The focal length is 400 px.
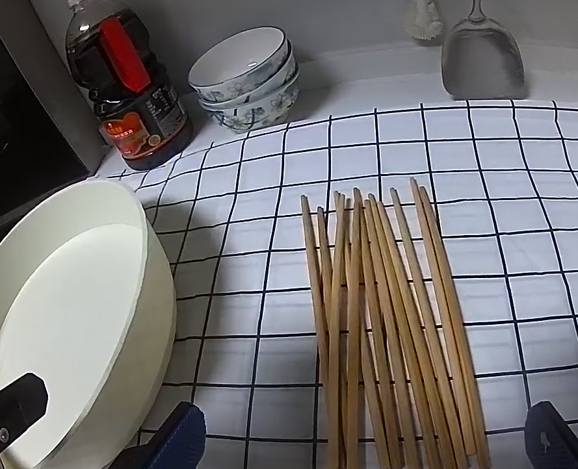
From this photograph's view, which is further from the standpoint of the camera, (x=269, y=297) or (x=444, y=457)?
(x=269, y=297)

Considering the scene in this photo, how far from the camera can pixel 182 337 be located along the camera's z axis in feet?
1.029

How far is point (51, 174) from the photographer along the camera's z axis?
532 mm

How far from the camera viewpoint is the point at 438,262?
11.32 inches

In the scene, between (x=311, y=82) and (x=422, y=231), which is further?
(x=311, y=82)

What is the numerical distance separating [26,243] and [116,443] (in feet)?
0.892

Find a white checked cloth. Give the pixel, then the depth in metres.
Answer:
[558,285], 0.248 metres

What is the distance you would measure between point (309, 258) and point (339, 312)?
0.188 ft

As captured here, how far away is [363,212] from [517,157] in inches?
6.43

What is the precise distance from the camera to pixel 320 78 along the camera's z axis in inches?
19.58

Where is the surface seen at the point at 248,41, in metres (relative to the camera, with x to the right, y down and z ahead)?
(-0.057, -0.230, 0.436)

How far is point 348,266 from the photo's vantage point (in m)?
0.309

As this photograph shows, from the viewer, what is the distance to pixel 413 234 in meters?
0.314

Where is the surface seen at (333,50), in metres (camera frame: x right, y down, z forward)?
(0.047, -0.239, 0.478)

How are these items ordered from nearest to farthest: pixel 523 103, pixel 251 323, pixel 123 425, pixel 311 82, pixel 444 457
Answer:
pixel 444 457
pixel 123 425
pixel 251 323
pixel 523 103
pixel 311 82

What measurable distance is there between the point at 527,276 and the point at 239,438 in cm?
24.2

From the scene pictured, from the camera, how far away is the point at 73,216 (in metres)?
0.397

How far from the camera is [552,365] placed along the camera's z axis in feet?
0.703
